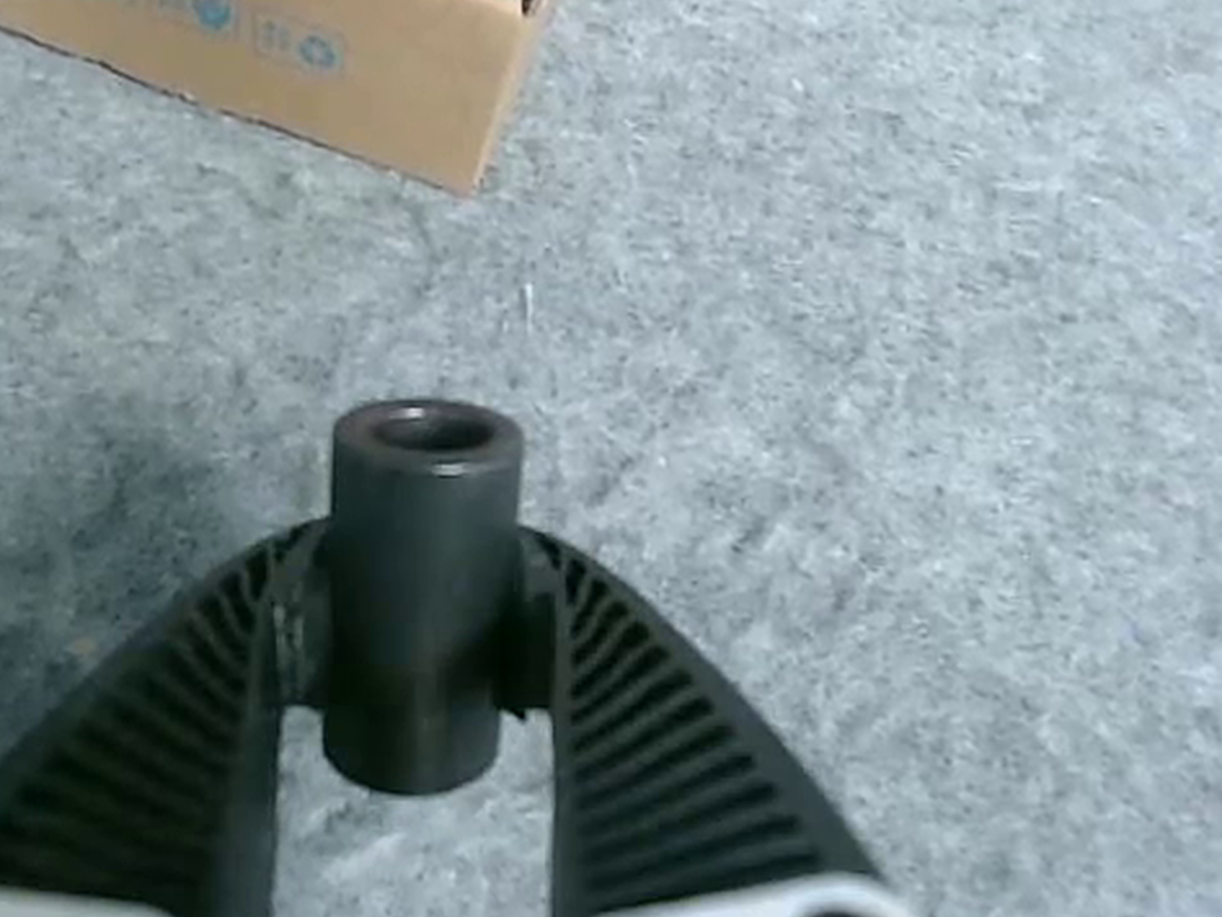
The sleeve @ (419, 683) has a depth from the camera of 11.5 centimeters.
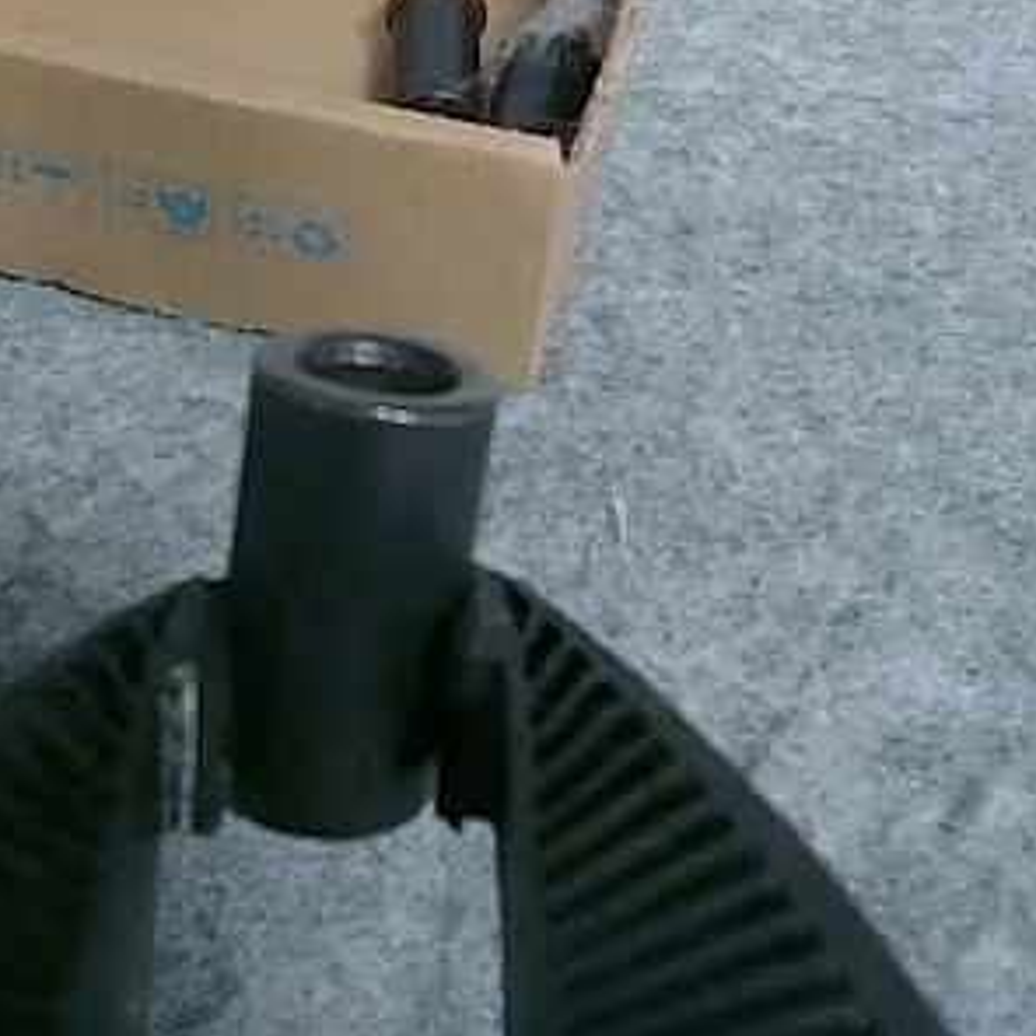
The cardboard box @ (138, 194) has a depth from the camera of 25.5 centimeters.
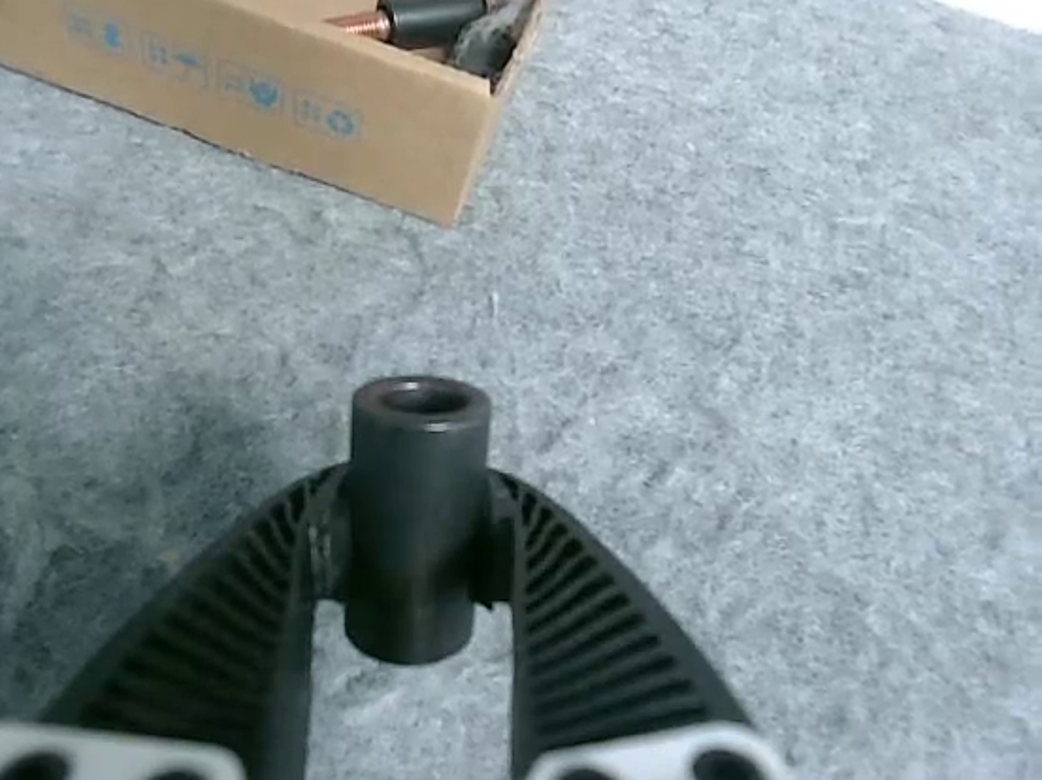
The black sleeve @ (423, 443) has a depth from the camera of 11.1 centimeters.
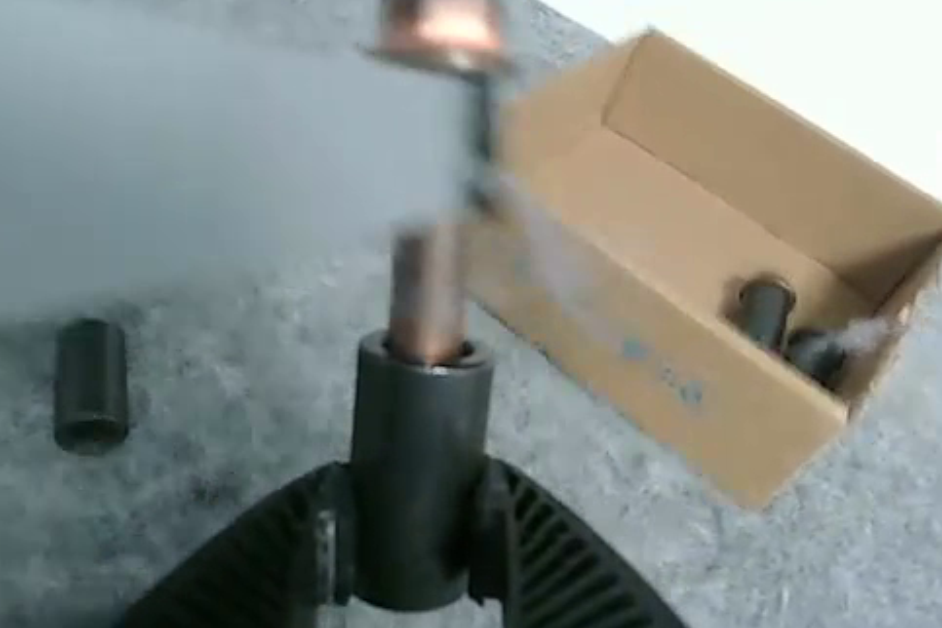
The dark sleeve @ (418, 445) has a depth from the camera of 10.7 centimeters.
